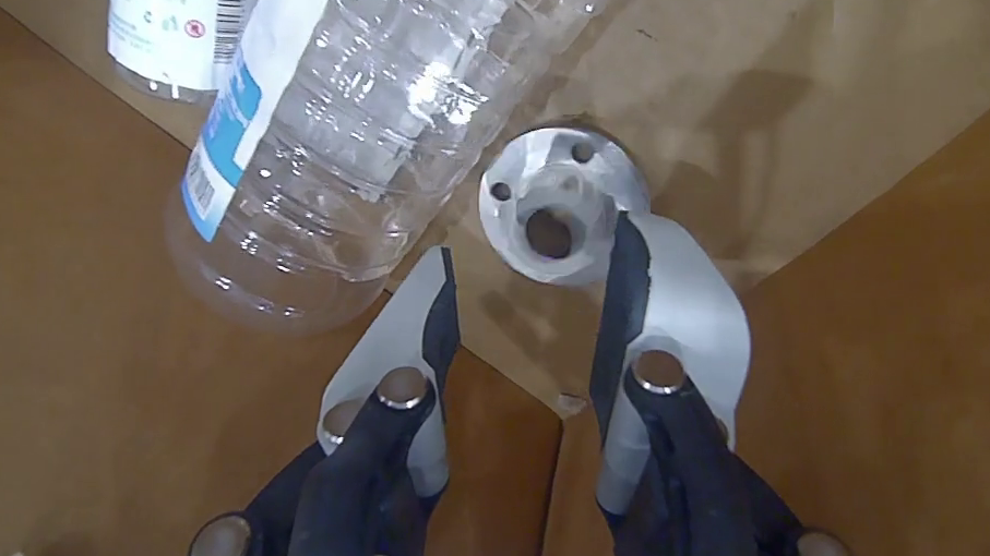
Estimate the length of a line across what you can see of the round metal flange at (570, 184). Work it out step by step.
Actual span ≈ 5.2 cm
Opposite edges: (515, 268), (604, 135)
Span in pixels = sqrt((604 - 515)^2 + (268 - 135)^2) = 160 px
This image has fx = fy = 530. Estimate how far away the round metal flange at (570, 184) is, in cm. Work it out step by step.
Distance from the camera = focal length * actual span / span in pixels = 530 * 5.2 / 160 = 17.2 cm
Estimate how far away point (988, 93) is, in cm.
13.3
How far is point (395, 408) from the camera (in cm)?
8.1
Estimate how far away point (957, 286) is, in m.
0.110
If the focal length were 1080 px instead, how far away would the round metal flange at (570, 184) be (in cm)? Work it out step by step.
Distance from the camera = focal length * actual span / span in pixels = 1080 * 5.2 / 160 = 35.1 cm
